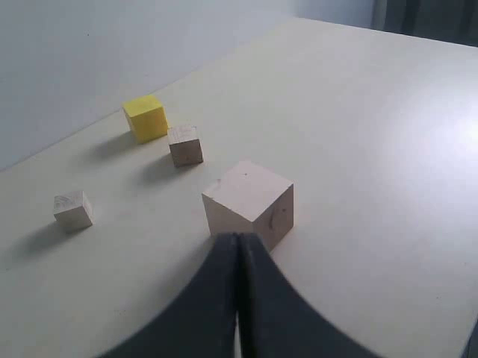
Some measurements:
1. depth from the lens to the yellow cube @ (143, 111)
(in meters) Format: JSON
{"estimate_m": 0.649}
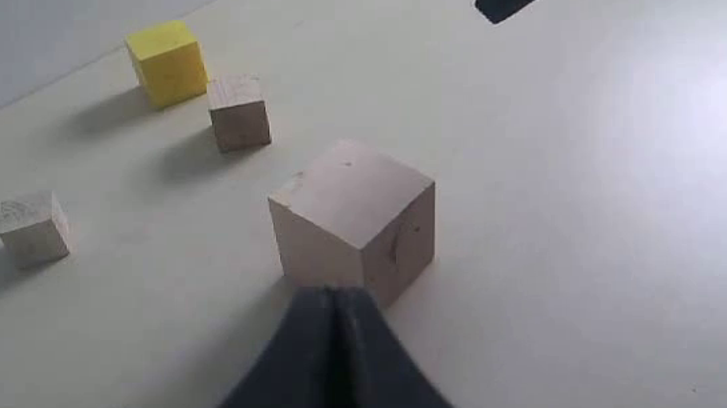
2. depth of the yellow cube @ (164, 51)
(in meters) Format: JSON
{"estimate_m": 0.638}
